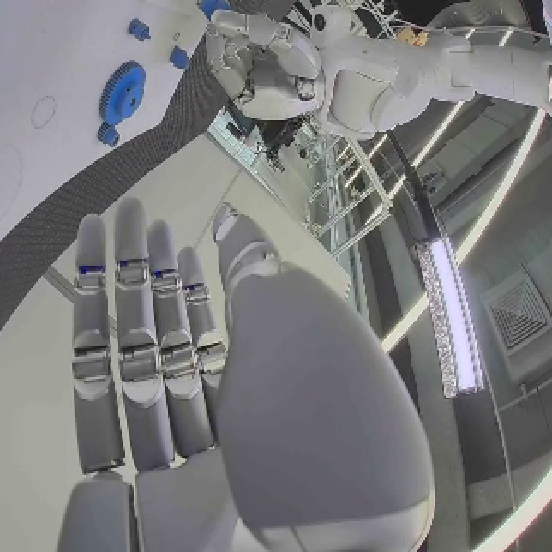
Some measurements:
[INFO] the surface at (57, 316) vs the gear seen at (122, 90) farther: the surface at (57, 316)
[INFO] nearest pick (the surface at (177, 165), the surface at (186, 88)): the surface at (186, 88)
[INFO] depth excess of the surface at (407, 256) over the surface at (184, 134): 2161 millimetres
[INFO] depth to the surface at (448, 333): 561 millimetres
